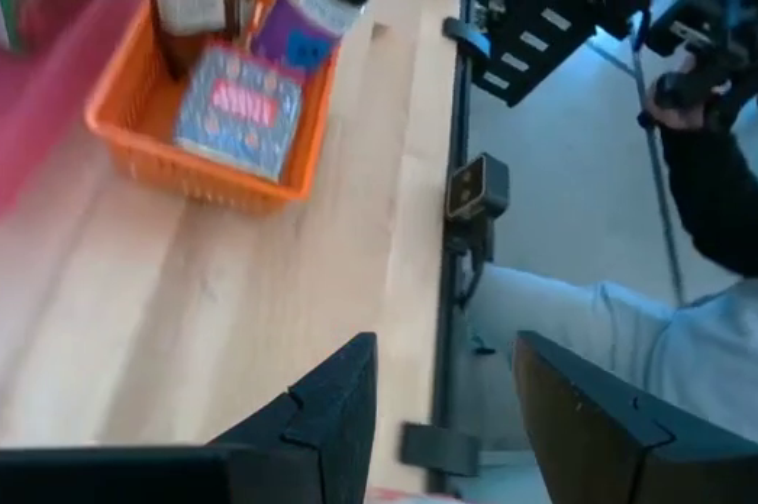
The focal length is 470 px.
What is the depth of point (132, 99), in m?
0.273
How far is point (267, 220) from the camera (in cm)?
31.2
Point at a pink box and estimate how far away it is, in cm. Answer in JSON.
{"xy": [7, 99], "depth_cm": 26.0}
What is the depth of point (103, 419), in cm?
23.1
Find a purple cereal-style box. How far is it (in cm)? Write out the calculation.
Pixel: (242, 100)
Endpoints: (187, 91), (296, 129)
Size in the image = √((296 − 187)² + (129 − 91)²) = 115 px
True size ≈ 6.3 cm
Distance from the camera = focal length × true size ÷ size in the image = 470 × 6.3 ÷ 115 = 25.7 cm
